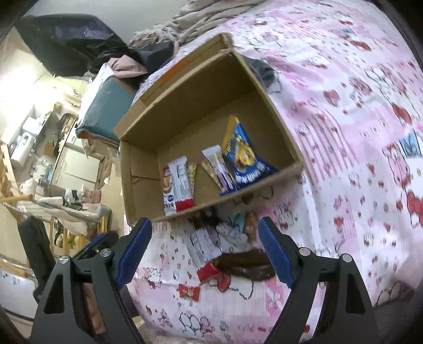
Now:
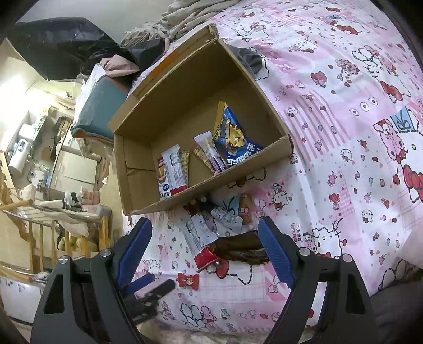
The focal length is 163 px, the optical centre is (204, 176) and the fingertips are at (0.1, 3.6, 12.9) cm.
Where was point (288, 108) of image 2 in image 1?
[299, 126]
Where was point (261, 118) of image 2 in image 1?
[272, 136]
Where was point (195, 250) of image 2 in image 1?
[198, 264]
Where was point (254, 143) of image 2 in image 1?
[265, 163]
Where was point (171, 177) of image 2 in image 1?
[177, 189]
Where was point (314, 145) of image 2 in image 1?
[323, 167]
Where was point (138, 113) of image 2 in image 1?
[145, 121]
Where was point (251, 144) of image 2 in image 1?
[262, 163]
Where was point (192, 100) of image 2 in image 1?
[201, 111]
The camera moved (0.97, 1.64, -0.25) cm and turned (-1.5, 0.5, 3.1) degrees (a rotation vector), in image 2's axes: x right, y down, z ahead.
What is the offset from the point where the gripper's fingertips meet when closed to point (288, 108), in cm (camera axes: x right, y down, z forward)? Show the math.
Match in image 1: (299, 126)
Lens distortion: too large to triangulate
Estimated depth ~ 22.0 cm
Right of the camera ~ 13.4 cm
Down from the camera ~ -10.9 cm
Offset = (right, down, depth) - fingertips = (13.4, -10.9, 22.0) - (0.1, 3.6, 12.9) = (13.3, -14.5, 9.1) cm
Between the fingers? no
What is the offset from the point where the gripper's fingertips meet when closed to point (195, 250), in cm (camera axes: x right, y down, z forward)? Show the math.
Match in image 1: (198, 264)
Lens distortion: too large to triangulate
Estimated depth ~ 24.1 cm
Right of the camera ~ -1.5 cm
Down from the camera ~ 11.9 cm
Offset = (right, down, depth) - fingertips = (-1.5, 11.9, 24.1) - (0.1, 3.6, 12.9) = (-1.6, 8.3, 11.2) cm
Between the fingers? no
